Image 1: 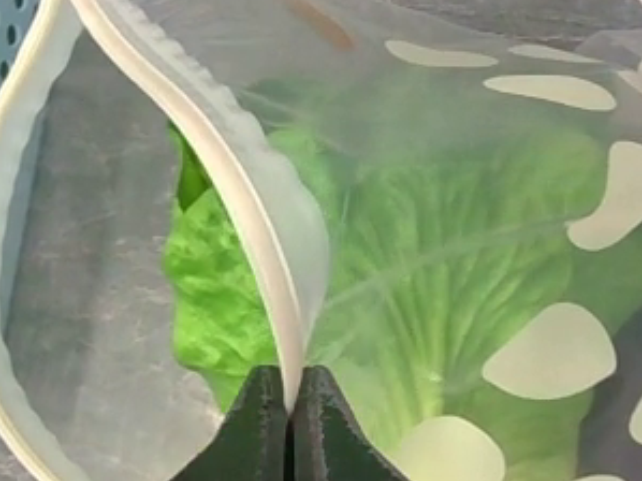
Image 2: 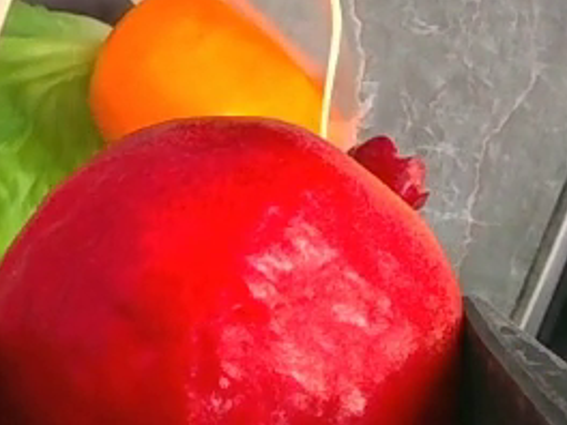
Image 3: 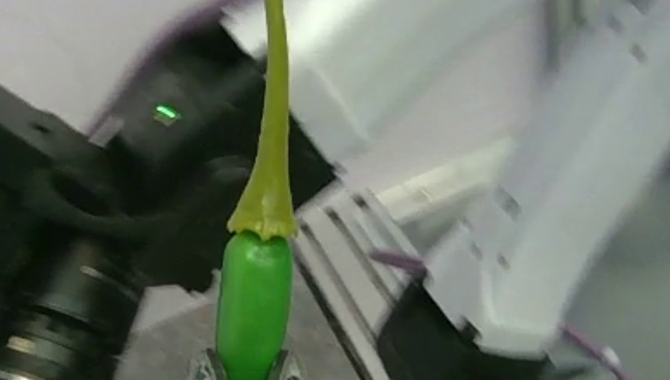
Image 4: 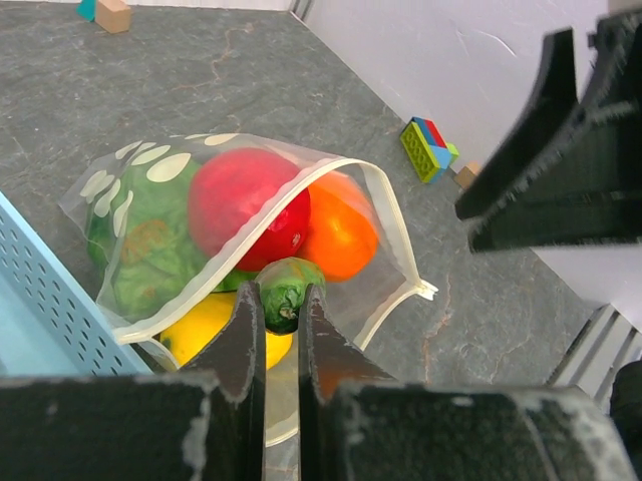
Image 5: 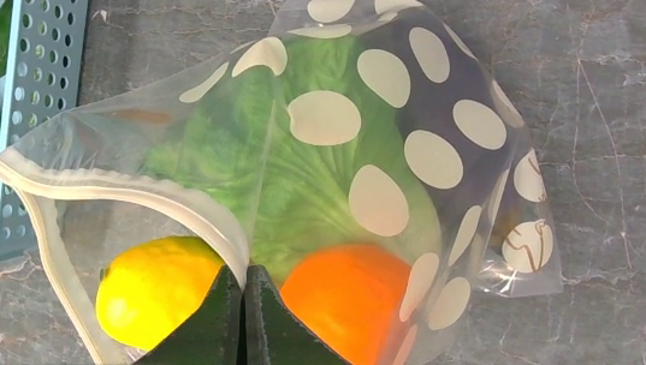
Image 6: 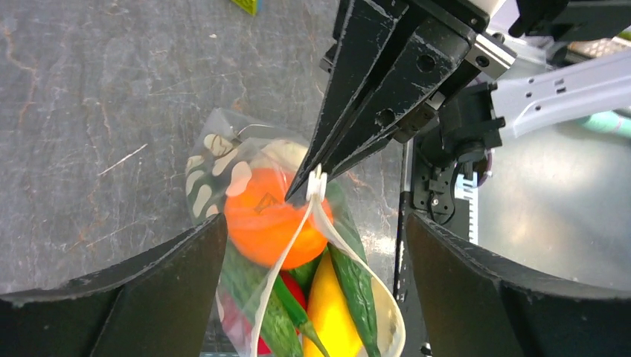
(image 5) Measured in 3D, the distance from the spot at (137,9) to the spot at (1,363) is 29.9 centimetres.
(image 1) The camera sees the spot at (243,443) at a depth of 10.7 centimetres.
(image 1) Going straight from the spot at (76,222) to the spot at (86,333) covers 4.7 centimetres.
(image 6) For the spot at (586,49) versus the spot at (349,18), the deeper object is the spot at (586,49).
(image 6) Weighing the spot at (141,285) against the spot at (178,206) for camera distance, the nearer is the spot at (141,285).
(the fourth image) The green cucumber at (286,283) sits 13.4 centimetres from the camera.
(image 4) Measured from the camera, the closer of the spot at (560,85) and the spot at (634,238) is the spot at (634,238).
